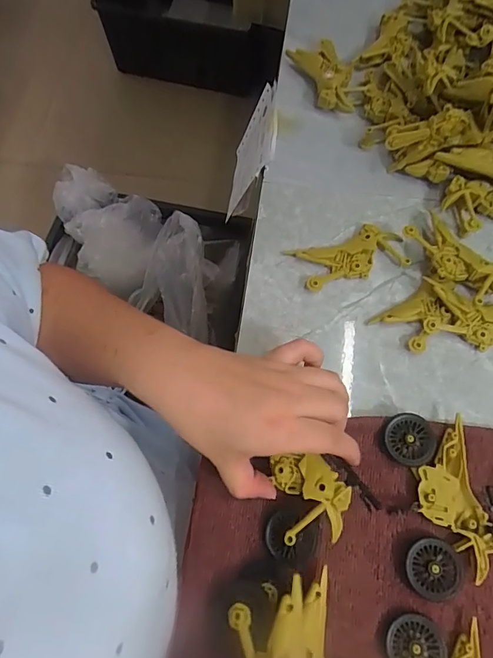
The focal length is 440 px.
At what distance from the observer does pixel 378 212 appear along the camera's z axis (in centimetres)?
42.1

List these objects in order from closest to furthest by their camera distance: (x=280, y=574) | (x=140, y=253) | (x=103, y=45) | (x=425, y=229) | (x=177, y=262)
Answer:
(x=280, y=574), (x=425, y=229), (x=177, y=262), (x=140, y=253), (x=103, y=45)

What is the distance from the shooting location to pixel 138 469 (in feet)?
0.893

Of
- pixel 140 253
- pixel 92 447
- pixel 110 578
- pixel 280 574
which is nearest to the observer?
pixel 110 578

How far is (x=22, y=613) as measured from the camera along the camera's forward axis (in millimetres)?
190

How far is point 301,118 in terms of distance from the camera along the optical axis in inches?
18.60

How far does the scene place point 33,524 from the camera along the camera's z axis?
0.207 metres

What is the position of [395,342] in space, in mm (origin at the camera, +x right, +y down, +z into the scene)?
(124, 12, 371)

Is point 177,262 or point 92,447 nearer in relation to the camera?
point 92,447

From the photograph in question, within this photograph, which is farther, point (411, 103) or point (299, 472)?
point (411, 103)

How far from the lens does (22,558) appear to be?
0.197m

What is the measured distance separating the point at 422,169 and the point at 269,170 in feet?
0.482

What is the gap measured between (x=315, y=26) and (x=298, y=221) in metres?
0.484

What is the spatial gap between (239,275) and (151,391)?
65.1 cm

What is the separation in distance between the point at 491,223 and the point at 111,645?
1.420 ft

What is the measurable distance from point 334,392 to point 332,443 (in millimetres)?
37

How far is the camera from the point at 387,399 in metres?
0.353

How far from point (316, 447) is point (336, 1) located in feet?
2.141

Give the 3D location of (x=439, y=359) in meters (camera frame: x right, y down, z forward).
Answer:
(0.159, 0.025, 0.366)

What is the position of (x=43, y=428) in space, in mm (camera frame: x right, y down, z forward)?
(-106, 52, 231)

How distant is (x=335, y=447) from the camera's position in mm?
280

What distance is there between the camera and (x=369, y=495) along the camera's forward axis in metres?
0.291

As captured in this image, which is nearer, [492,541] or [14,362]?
[14,362]
